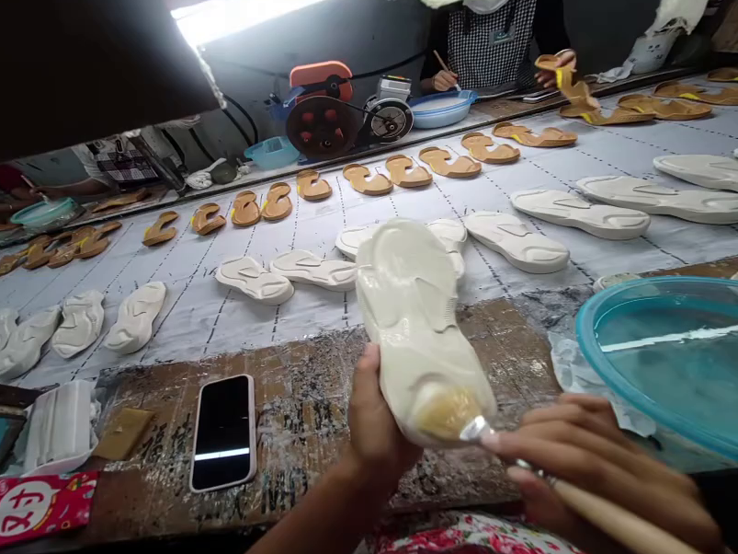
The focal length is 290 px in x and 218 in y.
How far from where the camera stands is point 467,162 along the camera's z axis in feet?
2.763

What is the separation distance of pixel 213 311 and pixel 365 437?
51.3 cm

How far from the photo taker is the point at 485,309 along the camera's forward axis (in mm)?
430

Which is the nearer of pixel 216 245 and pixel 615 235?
pixel 615 235

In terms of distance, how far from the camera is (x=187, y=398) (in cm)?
40.7

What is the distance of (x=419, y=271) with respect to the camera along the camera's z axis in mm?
259

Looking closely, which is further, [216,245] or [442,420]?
[216,245]

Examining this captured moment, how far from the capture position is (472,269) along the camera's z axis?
546mm

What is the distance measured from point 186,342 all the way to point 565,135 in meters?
1.155

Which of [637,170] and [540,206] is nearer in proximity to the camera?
[540,206]

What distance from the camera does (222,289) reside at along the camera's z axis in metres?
0.626

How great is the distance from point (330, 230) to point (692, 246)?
25.37 inches

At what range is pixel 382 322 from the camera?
0.734 feet

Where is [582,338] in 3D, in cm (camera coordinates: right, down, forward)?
(21.2, 8.2, 31.6)

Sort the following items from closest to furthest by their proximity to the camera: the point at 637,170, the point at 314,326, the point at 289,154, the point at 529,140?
the point at 314,326, the point at 637,170, the point at 529,140, the point at 289,154

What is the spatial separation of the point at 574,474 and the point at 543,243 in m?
0.473

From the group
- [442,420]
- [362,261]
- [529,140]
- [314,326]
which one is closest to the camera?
[442,420]

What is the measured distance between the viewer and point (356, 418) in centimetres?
19.0

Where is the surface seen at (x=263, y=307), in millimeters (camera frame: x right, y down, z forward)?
(-208, 80, 561)

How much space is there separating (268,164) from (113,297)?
0.807m

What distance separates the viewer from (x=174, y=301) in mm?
633

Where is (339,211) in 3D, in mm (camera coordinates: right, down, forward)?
(-83, -234, 785)

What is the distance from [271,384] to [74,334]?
53.6cm
